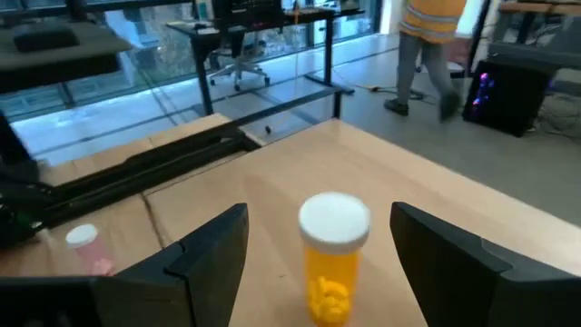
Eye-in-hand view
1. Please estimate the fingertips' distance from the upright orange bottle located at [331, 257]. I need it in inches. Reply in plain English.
The upright orange bottle located at [331, 257] is located 0.6 inches from the end effector's fingertips.
